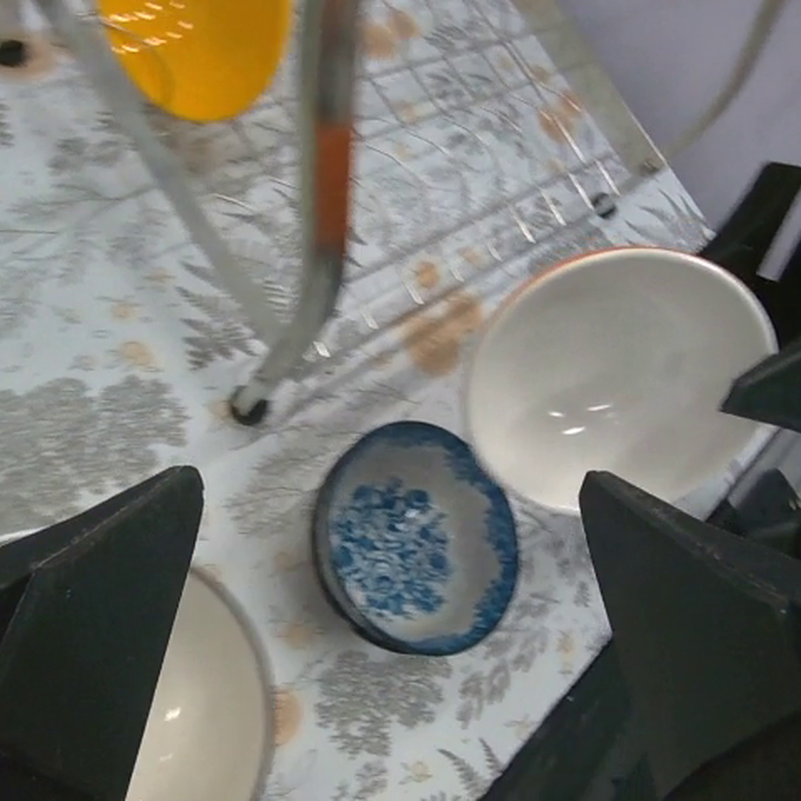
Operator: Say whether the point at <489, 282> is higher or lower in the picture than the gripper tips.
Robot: higher
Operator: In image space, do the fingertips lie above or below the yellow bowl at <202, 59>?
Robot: below
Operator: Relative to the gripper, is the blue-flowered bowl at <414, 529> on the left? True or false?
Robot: false
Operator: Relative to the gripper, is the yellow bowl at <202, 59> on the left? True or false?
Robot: true
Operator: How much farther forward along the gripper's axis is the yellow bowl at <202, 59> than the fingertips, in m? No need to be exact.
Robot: 0.30 meters
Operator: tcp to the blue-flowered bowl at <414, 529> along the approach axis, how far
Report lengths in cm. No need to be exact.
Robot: 11 centimeters
